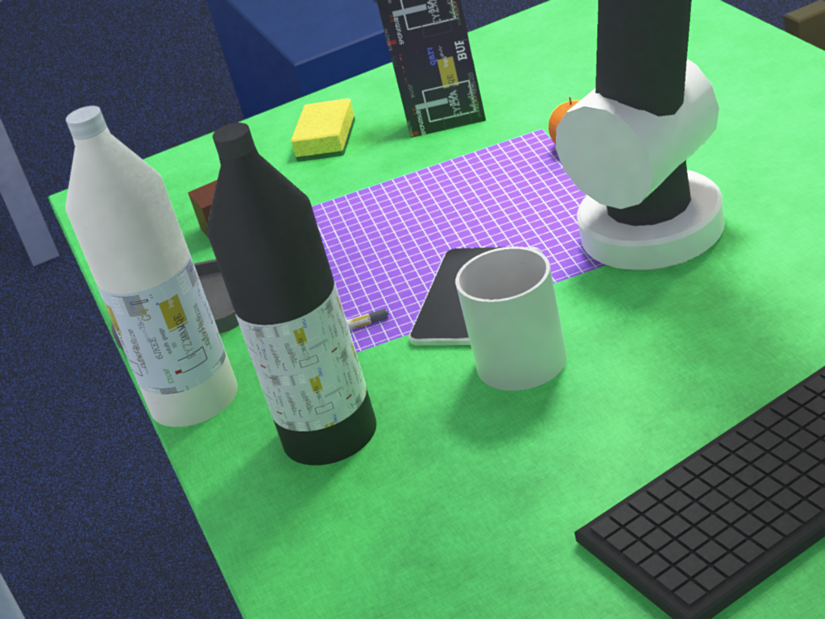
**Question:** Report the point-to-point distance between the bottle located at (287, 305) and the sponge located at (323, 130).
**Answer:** Roughly 60 centimeters.

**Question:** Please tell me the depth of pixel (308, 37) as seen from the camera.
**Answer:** Maybe 280 centimeters.

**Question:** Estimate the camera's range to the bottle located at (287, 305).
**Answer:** Close to 114 centimeters.

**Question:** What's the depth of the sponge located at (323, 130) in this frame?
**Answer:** Somewhere near 171 centimeters.

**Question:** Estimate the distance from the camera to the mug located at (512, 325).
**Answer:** Its depth is about 122 centimeters.

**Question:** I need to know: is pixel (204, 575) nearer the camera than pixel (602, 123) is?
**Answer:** Nope.

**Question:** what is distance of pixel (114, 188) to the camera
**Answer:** Its depth is about 120 centimeters.

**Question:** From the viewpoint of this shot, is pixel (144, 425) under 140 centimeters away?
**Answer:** Nope.

